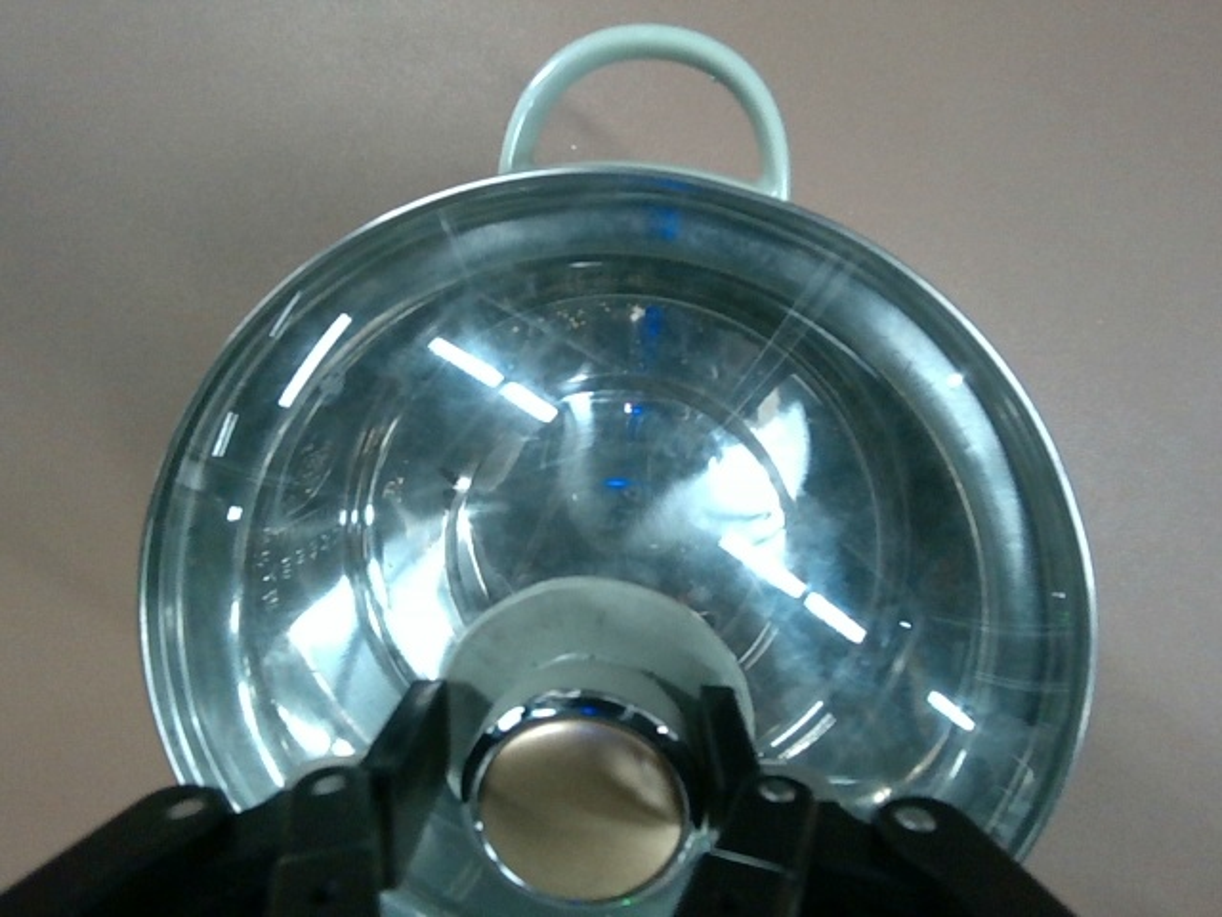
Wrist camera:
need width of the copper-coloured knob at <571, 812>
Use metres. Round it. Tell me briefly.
The copper-coloured knob at <571, 812> is approximately 0.04 metres in width.
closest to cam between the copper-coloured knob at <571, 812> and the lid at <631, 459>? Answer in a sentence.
Between the copper-coloured knob at <571, 812> and the lid at <631, 459>, the one closer to the camera is the copper-coloured knob.
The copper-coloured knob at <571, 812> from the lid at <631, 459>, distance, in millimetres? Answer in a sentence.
The straight-line distance between the copper-coloured knob at <571, 812> and the lid at <631, 459> is 129 millimetres.
